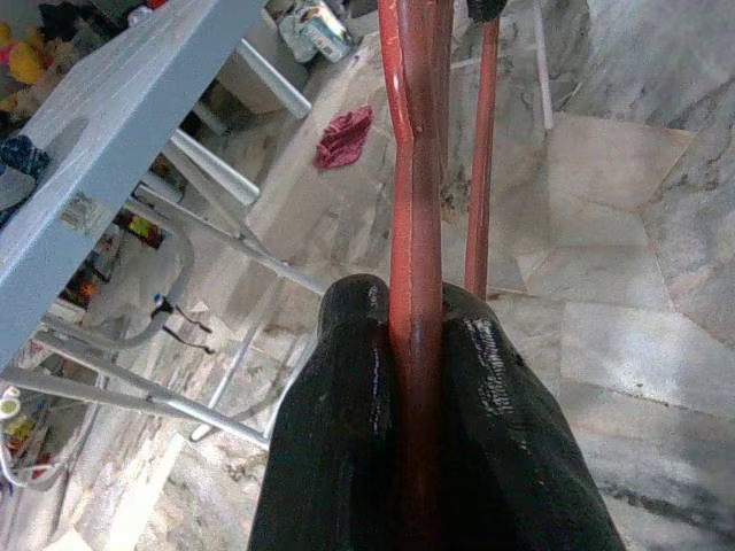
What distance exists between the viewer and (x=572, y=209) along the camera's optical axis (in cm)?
98.8

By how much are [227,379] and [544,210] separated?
2.719 ft

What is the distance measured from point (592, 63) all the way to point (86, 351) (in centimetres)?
130.1

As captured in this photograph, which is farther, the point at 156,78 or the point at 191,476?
the point at 191,476

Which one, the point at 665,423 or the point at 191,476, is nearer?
the point at 665,423

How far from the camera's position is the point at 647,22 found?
1.144m

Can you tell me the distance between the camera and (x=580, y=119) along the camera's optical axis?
3.609 feet

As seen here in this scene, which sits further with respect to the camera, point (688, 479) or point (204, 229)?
point (204, 229)

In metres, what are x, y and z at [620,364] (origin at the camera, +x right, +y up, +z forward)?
(0.420, -0.152, 0.789)

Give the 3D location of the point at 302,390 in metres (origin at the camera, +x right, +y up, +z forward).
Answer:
(-0.009, -0.016, 0.063)

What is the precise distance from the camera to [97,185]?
0.419 m

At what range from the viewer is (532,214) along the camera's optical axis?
3.406ft

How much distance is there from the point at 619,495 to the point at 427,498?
2.584ft

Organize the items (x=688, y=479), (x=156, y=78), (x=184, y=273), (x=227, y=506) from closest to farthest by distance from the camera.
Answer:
1. (x=156, y=78)
2. (x=688, y=479)
3. (x=184, y=273)
4. (x=227, y=506)

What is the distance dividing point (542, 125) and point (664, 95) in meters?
0.256

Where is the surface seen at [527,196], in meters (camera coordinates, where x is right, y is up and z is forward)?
(0.355, 0.176, 1.067)

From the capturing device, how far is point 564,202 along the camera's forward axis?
39.64 inches

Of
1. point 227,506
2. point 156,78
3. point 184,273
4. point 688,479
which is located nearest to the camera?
point 156,78

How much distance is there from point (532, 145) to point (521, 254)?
315mm

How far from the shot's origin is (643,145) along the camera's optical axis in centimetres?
97.3

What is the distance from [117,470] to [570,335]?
1.362 meters

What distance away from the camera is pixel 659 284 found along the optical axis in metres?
0.821

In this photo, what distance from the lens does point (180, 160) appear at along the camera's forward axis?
75.1cm
